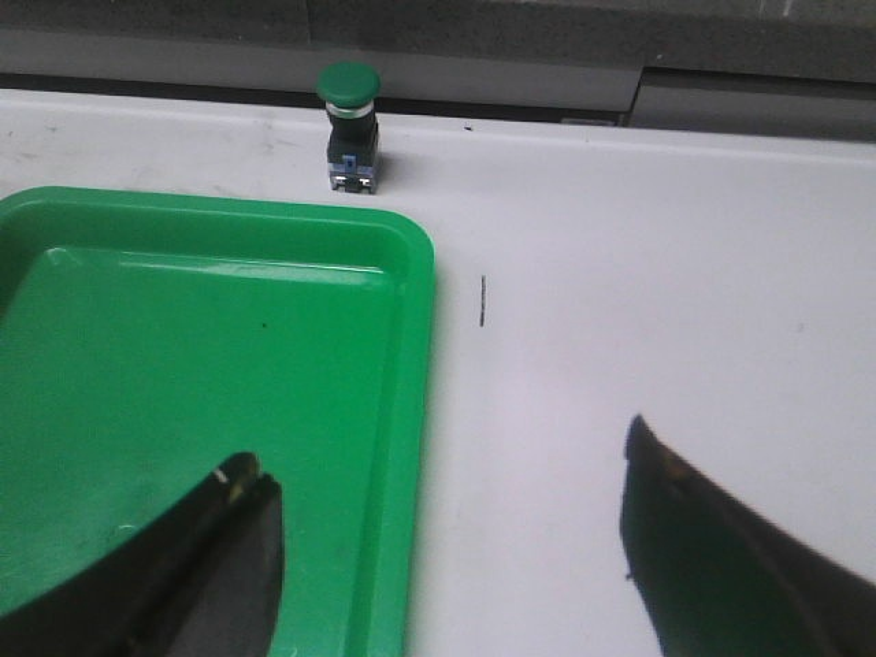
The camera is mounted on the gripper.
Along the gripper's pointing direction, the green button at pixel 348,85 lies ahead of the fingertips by 31.8 cm.
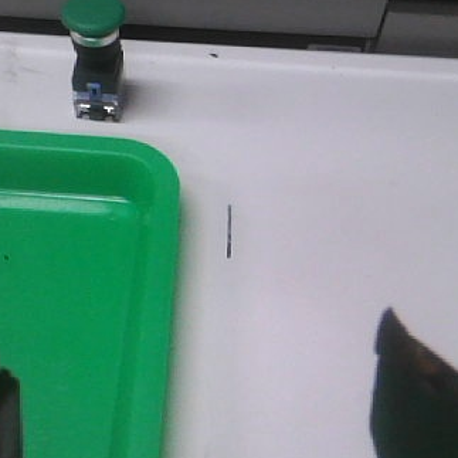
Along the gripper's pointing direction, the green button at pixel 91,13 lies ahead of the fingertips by 32.3 cm.
